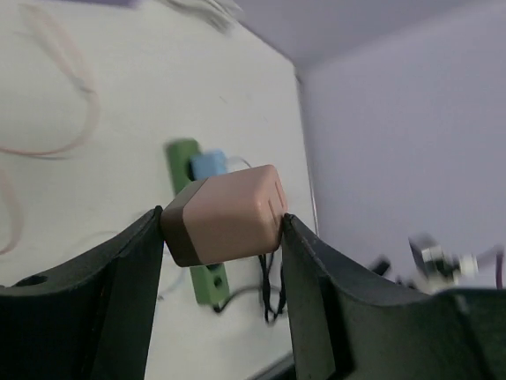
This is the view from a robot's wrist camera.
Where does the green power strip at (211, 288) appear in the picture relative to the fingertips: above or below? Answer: below
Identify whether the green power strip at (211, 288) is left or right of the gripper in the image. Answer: left
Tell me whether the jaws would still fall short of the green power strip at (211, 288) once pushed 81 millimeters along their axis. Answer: yes
